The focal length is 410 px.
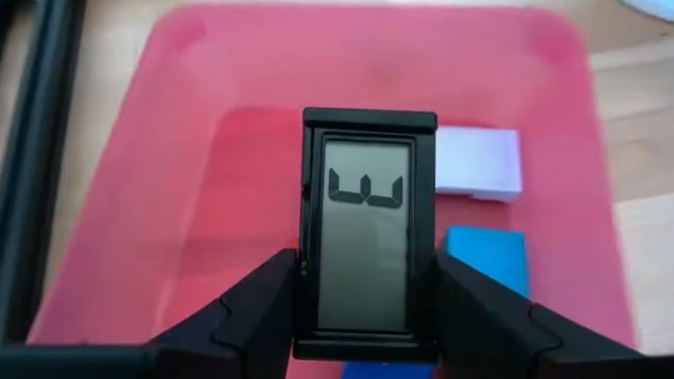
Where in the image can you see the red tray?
[156, 155]

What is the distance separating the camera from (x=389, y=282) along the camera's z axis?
0.101m

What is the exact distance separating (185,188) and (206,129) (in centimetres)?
4.0

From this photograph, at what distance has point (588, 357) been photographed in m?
0.057

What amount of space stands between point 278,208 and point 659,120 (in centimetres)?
21.6

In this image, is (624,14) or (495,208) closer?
(495,208)

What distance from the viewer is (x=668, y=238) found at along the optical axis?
7.92 inches

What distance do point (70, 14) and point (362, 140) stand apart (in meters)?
0.282

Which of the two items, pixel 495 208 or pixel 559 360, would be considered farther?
pixel 495 208

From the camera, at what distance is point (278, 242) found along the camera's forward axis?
0.688ft

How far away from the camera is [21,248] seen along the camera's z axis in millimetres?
199

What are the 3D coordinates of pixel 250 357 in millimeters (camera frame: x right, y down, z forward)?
(-13, 26, 62)

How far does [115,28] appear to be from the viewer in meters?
0.285

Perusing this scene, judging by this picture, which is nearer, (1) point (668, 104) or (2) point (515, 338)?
(2) point (515, 338)

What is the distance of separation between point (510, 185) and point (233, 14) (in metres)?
0.160

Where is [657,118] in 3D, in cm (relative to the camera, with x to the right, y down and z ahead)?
(17.7, -4.0, 23.0)

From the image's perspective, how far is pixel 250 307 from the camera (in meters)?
0.071

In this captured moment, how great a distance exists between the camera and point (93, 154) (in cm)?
23.9
